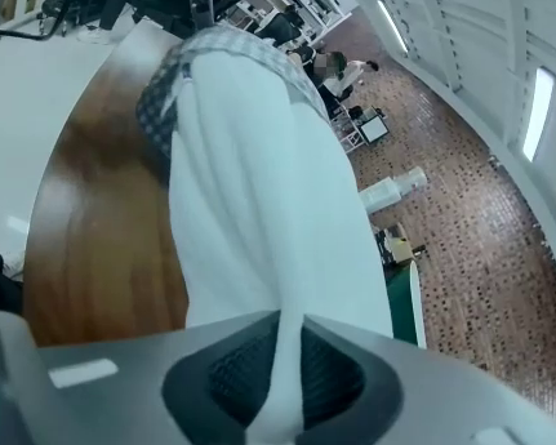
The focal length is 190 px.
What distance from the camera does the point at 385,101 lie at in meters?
3.37

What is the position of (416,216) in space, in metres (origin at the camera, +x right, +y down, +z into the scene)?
(2.066, -0.079, 2.544)

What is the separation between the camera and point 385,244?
2424 mm

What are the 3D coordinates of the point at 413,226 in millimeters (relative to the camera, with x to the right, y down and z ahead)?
(2007, 77, 2537)

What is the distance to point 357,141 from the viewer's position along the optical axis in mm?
3446

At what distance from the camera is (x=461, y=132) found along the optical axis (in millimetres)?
2218

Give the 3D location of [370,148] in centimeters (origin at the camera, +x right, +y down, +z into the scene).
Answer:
(178.3, -141.8, 338.8)

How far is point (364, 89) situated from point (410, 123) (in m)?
1.70

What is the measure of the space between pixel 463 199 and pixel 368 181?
5.271ft

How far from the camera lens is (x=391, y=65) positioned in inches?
133.60

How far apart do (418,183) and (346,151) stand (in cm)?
167.4

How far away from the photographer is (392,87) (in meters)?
3.29

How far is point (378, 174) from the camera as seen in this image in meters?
3.15

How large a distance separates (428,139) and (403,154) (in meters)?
0.52

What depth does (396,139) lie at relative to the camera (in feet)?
9.97

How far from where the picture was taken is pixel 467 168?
6.882 ft

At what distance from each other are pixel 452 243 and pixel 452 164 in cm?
123.5

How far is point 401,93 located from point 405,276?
3663 millimetres
